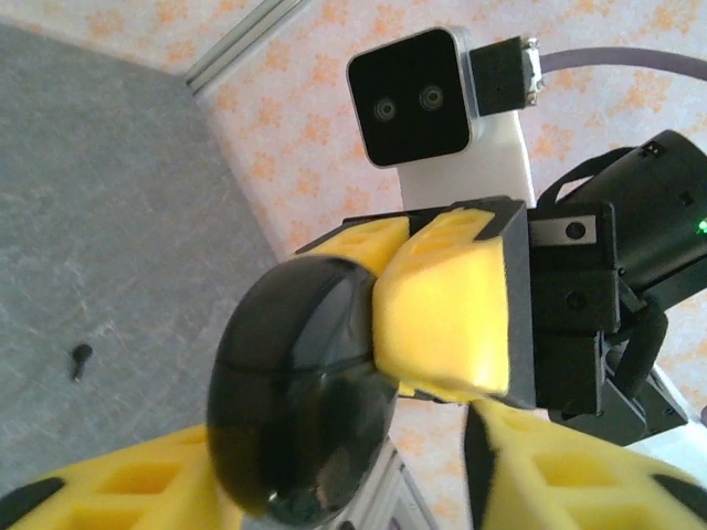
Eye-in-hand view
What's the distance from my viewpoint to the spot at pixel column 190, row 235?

59.7 cm

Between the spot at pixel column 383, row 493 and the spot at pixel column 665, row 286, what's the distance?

63.1 cm

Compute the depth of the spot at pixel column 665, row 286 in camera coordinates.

20.2 cm

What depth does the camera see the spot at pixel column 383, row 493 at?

71.0 cm

